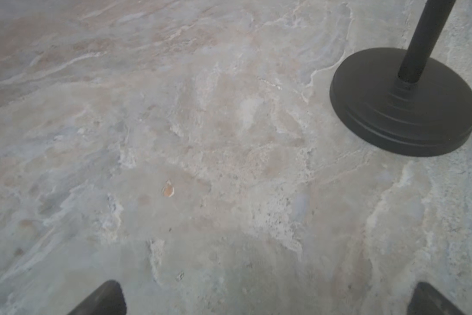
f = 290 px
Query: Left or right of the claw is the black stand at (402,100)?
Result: Looks like right.
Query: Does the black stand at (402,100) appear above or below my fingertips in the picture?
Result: The black stand at (402,100) appears above the fingertips in the picture.
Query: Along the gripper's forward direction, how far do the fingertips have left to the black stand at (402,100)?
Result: Estimated 0.155 m.
